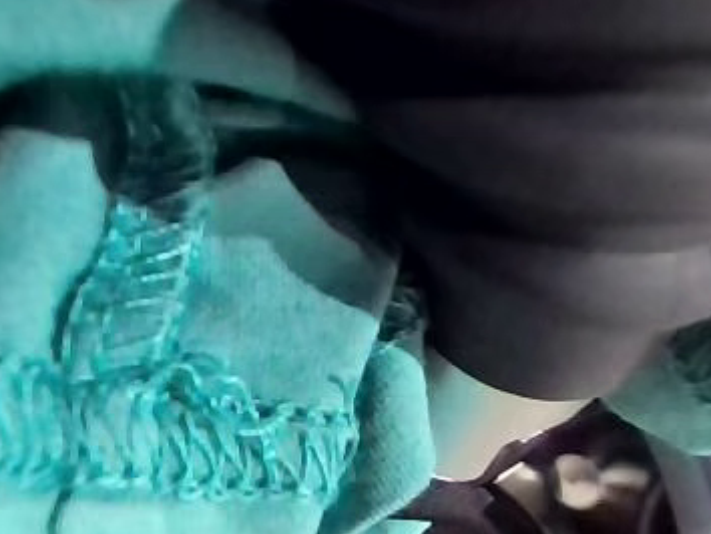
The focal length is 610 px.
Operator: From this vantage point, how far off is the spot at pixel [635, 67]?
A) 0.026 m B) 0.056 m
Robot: B)
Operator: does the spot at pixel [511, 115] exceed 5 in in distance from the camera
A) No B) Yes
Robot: A)
